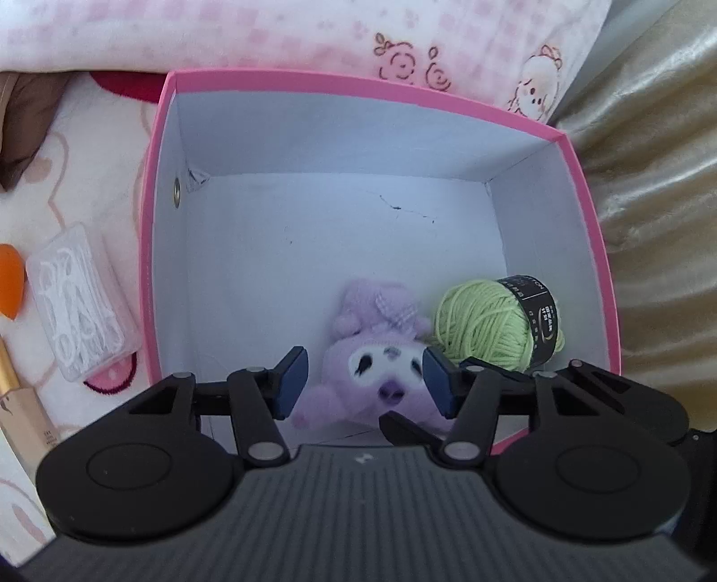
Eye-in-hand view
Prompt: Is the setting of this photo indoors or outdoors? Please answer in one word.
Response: Indoors

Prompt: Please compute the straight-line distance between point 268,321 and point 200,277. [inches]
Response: 2.2

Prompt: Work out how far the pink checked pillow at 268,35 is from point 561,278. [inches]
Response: 11.9

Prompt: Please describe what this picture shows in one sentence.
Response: A black gripper is positioned over a pink-edged white box containing a purple plush toy and a ball of light green yarn, with patterned fabric and several small items around the box.

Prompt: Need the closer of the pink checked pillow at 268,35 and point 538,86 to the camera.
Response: pink checked pillow at 268,35

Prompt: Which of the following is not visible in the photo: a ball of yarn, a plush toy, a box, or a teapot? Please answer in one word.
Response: Teapot

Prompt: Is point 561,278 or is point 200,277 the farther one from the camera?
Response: point 561,278

